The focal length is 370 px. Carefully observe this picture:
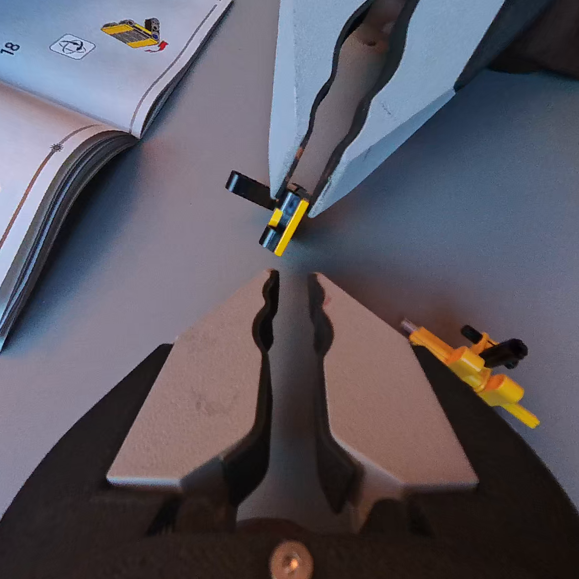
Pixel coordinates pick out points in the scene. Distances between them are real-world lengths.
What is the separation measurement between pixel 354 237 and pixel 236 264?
61mm

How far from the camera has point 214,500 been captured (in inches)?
2.59

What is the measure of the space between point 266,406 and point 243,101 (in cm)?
18.2

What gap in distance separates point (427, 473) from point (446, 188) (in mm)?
180

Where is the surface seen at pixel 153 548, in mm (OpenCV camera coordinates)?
(-19, 36, 50)

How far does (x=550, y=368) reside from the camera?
0.574 ft

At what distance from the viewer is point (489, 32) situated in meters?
0.123

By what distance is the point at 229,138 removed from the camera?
7.72 inches

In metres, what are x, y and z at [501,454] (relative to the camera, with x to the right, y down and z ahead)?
(0.039, 0.031, 0.066)

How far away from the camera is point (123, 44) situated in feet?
0.665

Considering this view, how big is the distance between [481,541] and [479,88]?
27.1 centimetres

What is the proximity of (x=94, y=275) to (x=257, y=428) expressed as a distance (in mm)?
119

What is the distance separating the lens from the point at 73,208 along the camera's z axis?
0.167m

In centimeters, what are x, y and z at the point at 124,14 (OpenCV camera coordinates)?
(-9.0, -14.9, 21.2)

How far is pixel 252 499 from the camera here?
13.4 centimetres

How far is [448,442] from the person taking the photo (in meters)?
0.068

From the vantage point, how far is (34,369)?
0.459 ft

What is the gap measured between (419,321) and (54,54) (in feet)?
0.722
